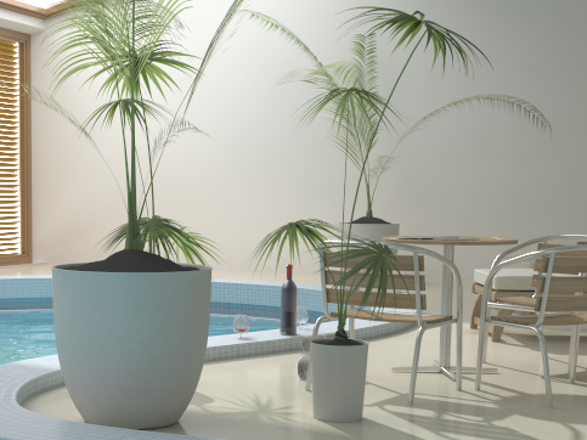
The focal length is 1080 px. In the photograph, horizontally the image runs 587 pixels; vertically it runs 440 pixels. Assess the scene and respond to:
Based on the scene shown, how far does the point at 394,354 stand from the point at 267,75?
7047mm

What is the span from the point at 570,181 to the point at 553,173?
198mm

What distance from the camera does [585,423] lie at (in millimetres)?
4621

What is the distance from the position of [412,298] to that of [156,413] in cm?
143

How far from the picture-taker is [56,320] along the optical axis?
4255 mm

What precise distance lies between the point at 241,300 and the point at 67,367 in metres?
6.37

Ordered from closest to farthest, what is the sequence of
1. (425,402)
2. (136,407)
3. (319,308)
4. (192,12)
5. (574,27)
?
1. (136,407)
2. (425,402)
3. (319,308)
4. (574,27)
5. (192,12)

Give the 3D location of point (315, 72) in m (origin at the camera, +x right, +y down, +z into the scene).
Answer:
(0.19, -1.35, 10.18)

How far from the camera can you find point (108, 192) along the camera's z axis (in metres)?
13.8

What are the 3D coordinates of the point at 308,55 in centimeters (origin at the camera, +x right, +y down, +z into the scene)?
(15, -191, 1286)

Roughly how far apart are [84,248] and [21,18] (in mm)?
3002

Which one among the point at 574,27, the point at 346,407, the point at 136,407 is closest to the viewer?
the point at 136,407

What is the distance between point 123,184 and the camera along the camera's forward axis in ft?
45.0

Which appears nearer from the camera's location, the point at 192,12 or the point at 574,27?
the point at 574,27

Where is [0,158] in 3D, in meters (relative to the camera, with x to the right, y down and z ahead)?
(-3.82, -0.81, 13.88)

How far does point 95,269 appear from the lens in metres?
4.31

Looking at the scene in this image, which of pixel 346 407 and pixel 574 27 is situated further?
pixel 574 27

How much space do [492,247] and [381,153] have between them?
1.65 metres

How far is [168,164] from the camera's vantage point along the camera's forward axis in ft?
44.2

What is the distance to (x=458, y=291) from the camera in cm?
529

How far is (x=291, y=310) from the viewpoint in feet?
21.9

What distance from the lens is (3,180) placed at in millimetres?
13941

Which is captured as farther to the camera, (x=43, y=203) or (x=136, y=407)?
(x=43, y=203)
